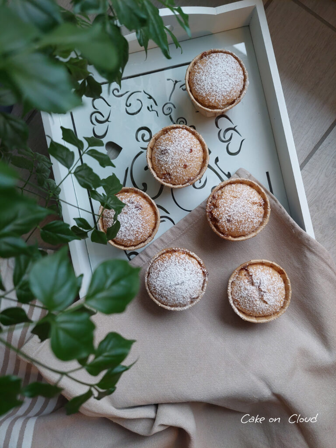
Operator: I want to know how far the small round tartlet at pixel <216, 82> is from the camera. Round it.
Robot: Depth: 55 centimetres.
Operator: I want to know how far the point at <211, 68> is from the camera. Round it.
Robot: Depth: 55 centimetres.
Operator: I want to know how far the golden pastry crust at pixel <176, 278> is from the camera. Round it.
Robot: Depth: 54 centimetres.
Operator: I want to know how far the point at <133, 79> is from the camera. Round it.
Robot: Depth: 60 centimetres.
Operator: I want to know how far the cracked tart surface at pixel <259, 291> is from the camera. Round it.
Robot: Depth: 54 centimetres.
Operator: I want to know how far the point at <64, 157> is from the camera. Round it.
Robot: Depth: 43 centimetres.
